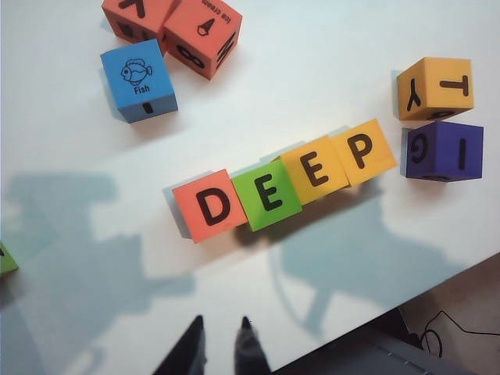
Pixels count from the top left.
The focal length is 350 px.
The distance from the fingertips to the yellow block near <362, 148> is 27.0 cm.
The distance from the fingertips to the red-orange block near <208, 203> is 21.4 cm.
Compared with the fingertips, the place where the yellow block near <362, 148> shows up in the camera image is higher.
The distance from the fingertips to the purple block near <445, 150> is 32.2 cm.
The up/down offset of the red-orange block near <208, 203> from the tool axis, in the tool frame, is 8.0 cm down.
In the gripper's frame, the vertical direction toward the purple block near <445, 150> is down.
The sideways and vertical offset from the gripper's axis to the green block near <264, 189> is 1.4 cm right and 7.3 cm down.
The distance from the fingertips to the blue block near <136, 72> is 26.6 cm.
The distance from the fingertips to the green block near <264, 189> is 22.2 cm.
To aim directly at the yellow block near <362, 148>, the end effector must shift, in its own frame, down.
